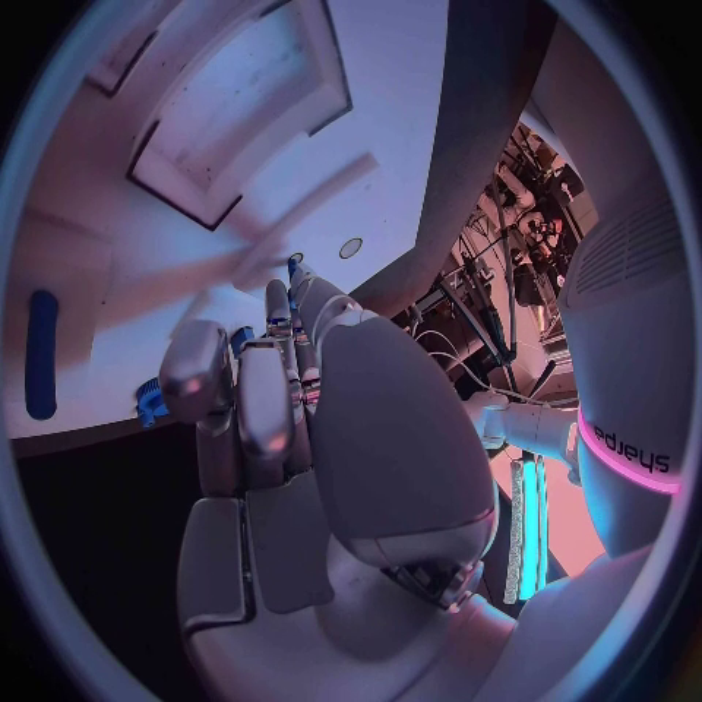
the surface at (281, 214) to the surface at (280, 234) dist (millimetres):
11
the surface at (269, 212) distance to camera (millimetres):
92
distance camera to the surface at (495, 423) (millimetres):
388
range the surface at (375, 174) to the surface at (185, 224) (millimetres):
108
